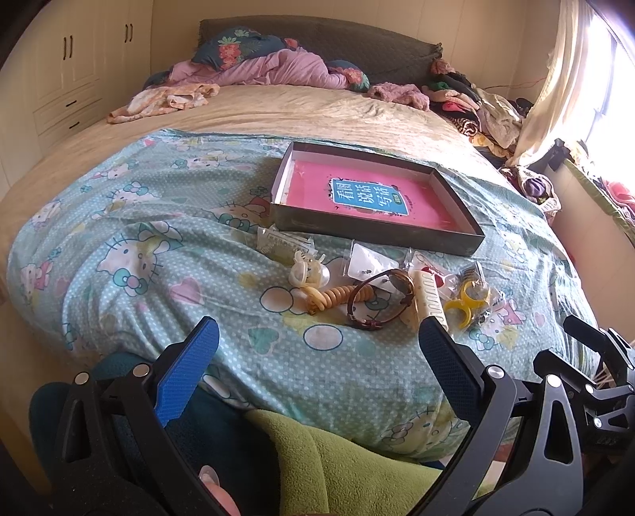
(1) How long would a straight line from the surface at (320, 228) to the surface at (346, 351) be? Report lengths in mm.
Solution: Looks like 143 millimetres.
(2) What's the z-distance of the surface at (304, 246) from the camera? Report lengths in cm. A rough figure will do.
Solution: I'd say 26 centimetres.
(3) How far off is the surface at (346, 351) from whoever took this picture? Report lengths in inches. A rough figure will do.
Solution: I'd say 8 inches.
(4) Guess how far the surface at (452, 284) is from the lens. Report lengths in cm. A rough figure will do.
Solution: Looks like 27 centimetres.
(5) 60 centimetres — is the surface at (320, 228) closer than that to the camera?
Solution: yes
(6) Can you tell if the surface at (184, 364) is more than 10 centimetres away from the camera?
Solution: no
